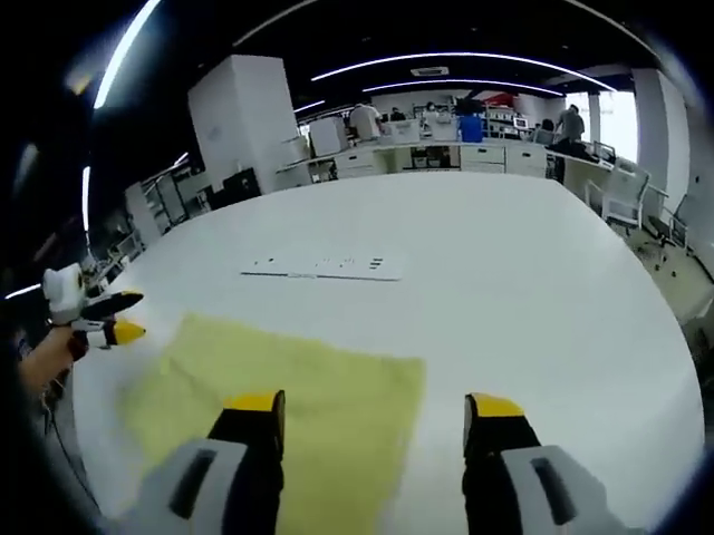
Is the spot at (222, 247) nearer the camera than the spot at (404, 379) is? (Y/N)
N
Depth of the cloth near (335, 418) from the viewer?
Approx. 16.0 cm
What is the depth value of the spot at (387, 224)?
Approx. 42.7 cm
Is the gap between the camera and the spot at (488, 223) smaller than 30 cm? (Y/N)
N
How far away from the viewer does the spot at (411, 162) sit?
Approx. 409.1 cm
